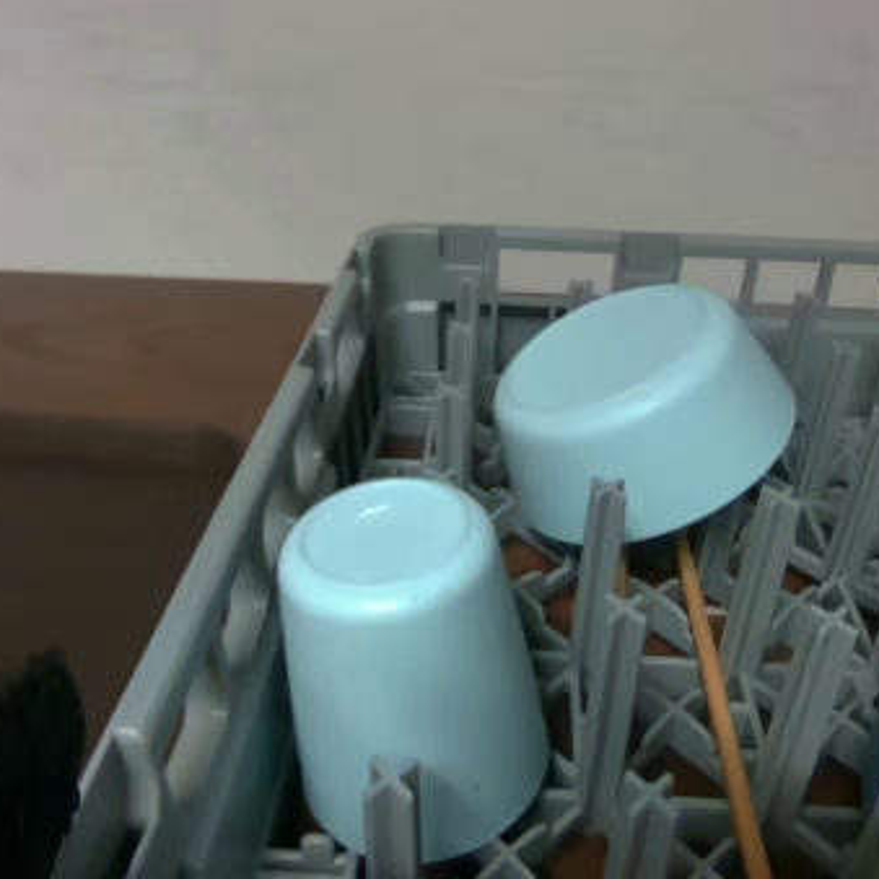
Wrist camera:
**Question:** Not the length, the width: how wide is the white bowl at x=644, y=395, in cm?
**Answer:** Around 10.2 cm.

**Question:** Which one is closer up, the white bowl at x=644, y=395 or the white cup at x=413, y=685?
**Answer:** The white cup.

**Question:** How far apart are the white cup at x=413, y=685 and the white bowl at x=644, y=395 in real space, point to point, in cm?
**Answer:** Around 12.8 cm.

